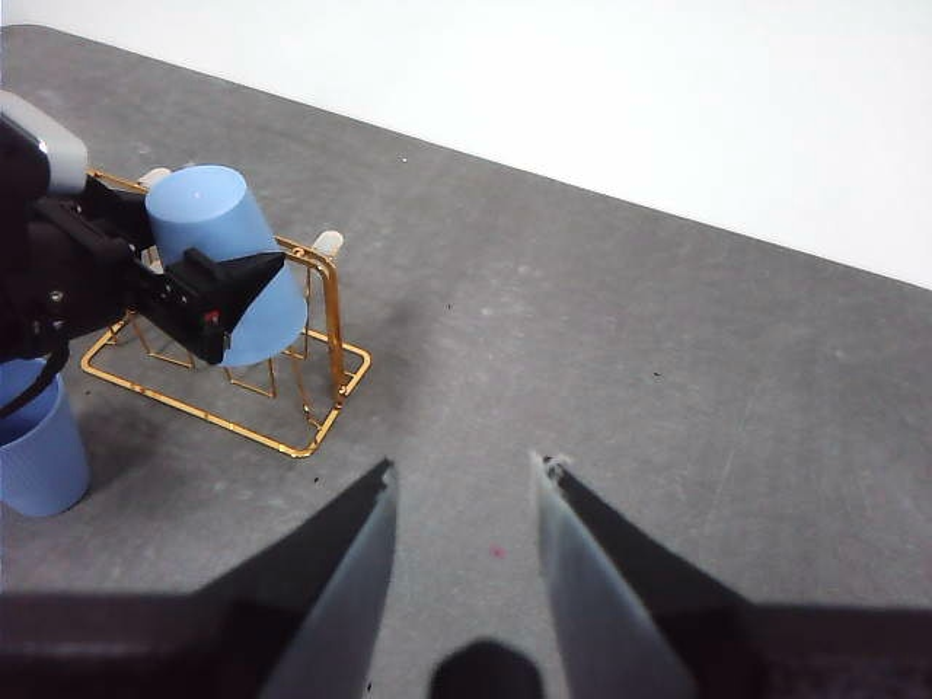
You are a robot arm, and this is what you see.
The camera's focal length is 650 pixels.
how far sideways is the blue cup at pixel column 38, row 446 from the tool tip My estimate is 28.2 cm to the left.
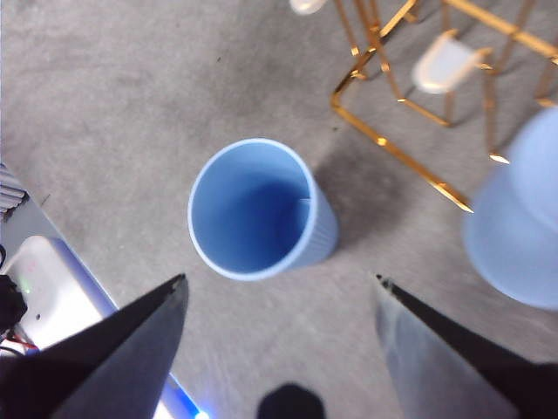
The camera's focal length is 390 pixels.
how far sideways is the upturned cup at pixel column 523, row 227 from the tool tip My estimate is 9.8 cm to the right.
